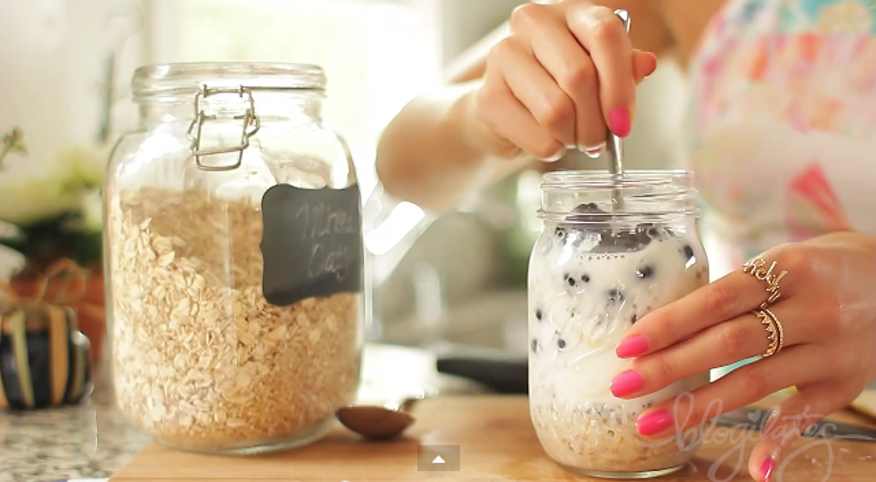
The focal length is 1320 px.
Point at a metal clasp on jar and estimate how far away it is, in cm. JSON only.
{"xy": [203, 118], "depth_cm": 62.5}
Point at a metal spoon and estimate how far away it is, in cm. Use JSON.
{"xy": [617, 141], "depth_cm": 61.6}
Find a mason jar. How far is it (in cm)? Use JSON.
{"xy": [233, 258], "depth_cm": 61.2}
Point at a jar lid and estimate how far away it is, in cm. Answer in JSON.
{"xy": [225, 77], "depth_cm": 63.8}
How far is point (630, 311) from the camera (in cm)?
57.0
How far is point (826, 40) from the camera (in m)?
0.800
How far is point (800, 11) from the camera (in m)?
0.806
